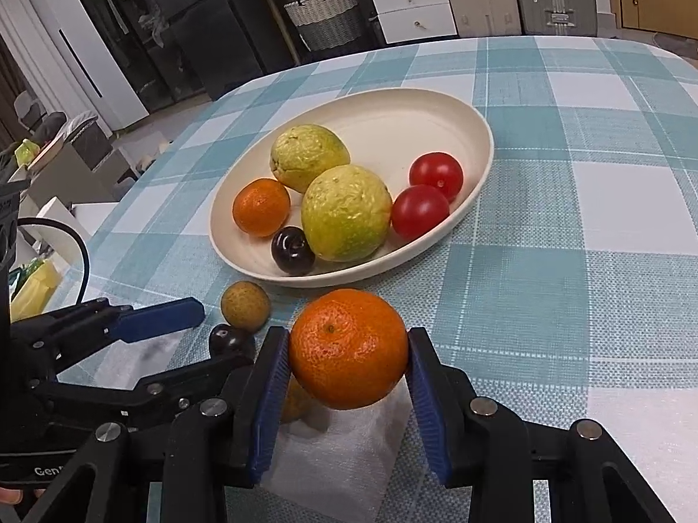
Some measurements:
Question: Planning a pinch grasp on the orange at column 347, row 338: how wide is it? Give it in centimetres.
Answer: 3.8

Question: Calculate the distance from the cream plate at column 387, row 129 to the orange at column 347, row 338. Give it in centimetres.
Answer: 21.3

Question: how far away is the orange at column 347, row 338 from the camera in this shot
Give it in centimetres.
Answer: 10.5

